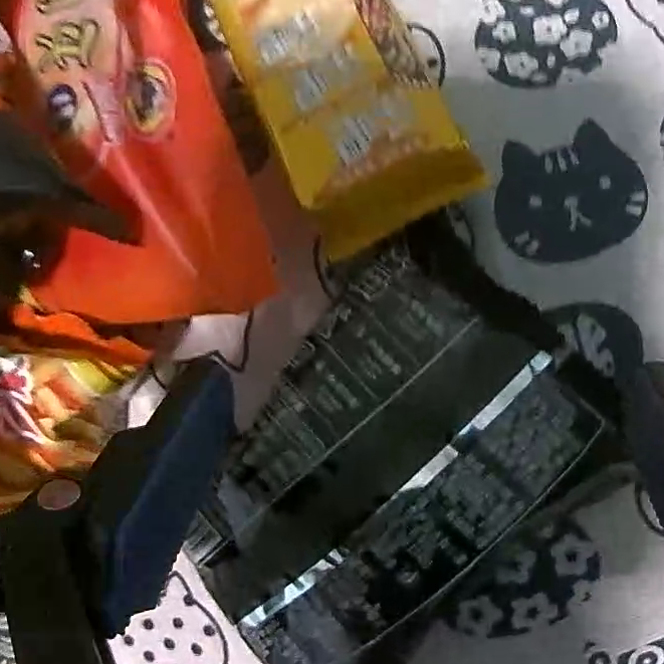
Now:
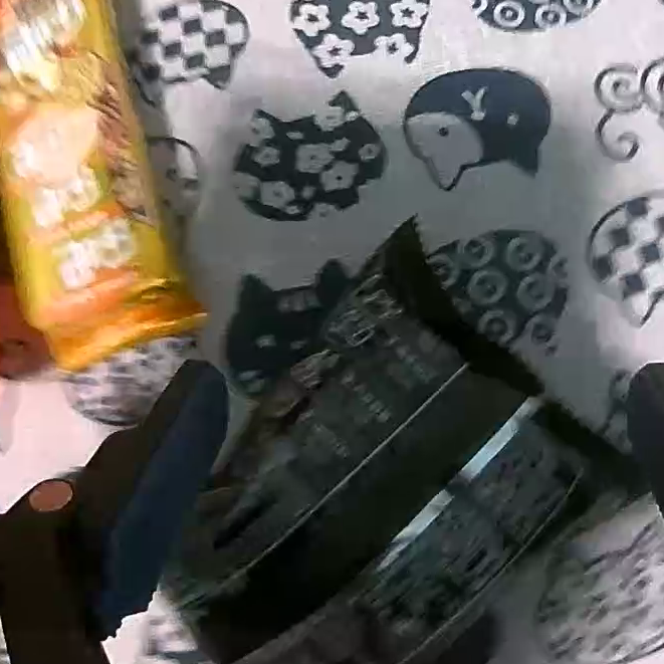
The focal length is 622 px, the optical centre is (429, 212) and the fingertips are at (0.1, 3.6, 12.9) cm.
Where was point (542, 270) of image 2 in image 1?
out of view
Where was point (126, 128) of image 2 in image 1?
[384, 2]
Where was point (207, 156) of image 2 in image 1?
[443, 36]
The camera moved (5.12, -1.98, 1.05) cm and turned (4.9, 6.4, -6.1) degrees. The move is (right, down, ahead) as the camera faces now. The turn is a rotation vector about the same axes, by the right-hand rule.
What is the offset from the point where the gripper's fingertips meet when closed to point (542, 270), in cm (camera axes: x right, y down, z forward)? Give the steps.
Match in image 1: out of view, so can't triangulate
Estimated depth ~ 16.0 cm
Right of the camera = (x - centre x) * depth / focal length = (542 - 429) * 16.0 / 622 = 2.9 cm
Down from the camera = (y - centre y) * depth / focal length = (270 - 212) * 16.0 / 622 = 1.5 cm
From the fingertips = (right, down, depth) - fingertips = (2.9, 1.5, 16.0) - (0.1, 3.6, 12.9) = (2.8, -2.1, 3.1) cm
If I closed now, would that point be between the fingertips? no
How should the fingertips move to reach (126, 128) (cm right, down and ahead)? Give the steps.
Match in image 1: (384, 2)
Lens distortion: too large to triangulate
Estimated depth ~ 13.6 cm
Right of the camera ~ -7.3 cm
Down from the camera ~ -2.0 cm
From the fingertips = (right, down, depth) - fingertips = (-7.3, -2.0, 13.6) - (0.1, 3.6, 12.9) = (-7.4, -5.6, 0.7) cm
If I closed now, would that point be between the fingertips? no
